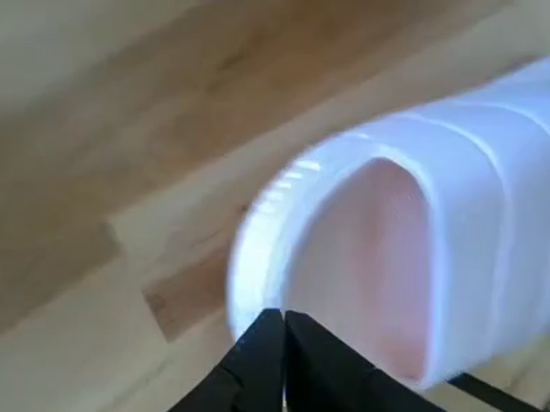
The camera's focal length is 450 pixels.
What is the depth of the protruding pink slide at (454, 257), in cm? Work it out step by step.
Physical size ≈ 9.1 cm
Edge pixels: (403, 112), (490, 357)
Size in the image = √((490 - 403)² + (357 - 112)²) = 260 px
Distance = focal length × physical size / size in the image = 450 × 9.1 / 260 = 15.8 cm
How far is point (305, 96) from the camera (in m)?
0.139
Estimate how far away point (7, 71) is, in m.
0.091
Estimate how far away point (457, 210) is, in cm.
12.4
